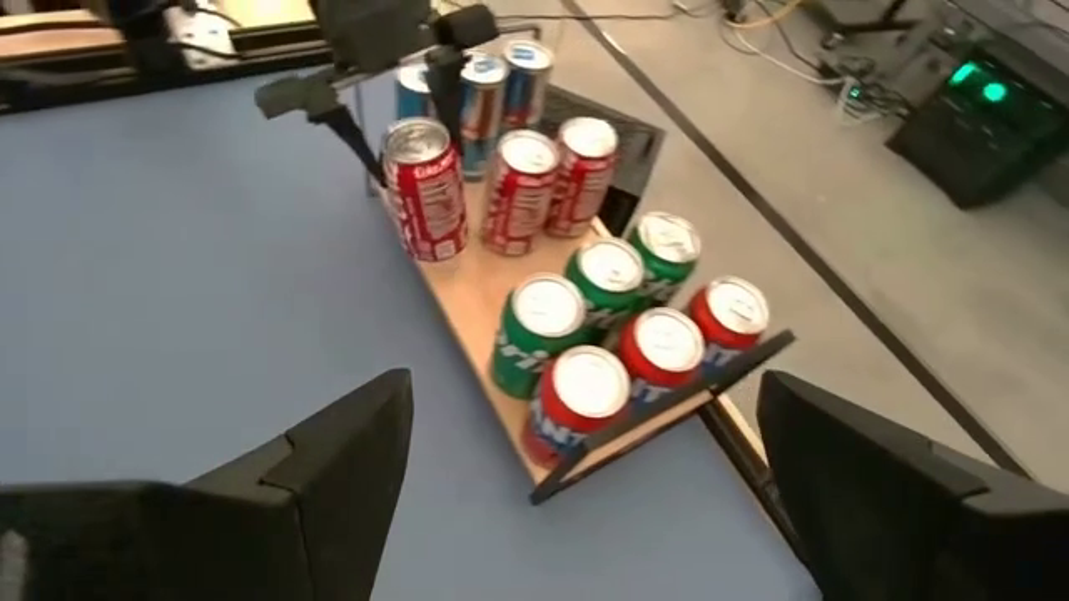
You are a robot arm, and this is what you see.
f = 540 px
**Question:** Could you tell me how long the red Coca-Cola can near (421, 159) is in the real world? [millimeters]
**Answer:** About 135 millimeters.

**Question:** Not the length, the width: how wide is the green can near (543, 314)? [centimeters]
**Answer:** It measures about 5.3 centimeters.

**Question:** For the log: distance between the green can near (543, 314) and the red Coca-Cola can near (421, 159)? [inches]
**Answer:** Estimated: 6.2 inches.

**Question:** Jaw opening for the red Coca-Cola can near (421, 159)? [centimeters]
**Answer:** I'd estimate 6.3 centimeters.

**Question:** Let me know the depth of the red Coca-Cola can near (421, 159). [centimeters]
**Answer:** The red Coca-Cola can near (421, 159) sits about 42.6 centimeters away.

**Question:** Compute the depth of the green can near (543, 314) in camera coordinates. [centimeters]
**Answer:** That's 40.4 centimeters.

